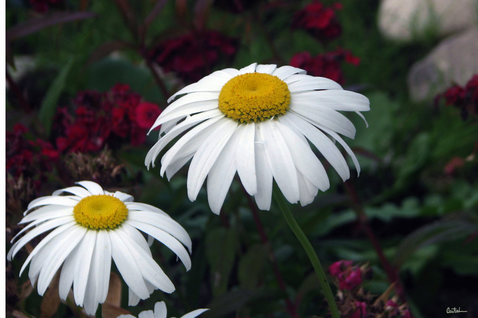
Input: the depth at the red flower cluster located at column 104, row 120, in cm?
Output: The red flower cluster located at column 104, row 120 sits about 34.7 centimetres away.
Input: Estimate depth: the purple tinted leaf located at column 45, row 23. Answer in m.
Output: Around 0.377 metres.
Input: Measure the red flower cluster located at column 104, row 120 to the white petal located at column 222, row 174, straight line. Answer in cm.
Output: Close to 12.4 centimetres.
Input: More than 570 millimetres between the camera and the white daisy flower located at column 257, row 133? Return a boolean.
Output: False
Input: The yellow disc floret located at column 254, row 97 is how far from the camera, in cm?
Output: 24.9 centimetres, roughly.
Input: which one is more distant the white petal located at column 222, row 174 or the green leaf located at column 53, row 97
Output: The green leaf is deeper.
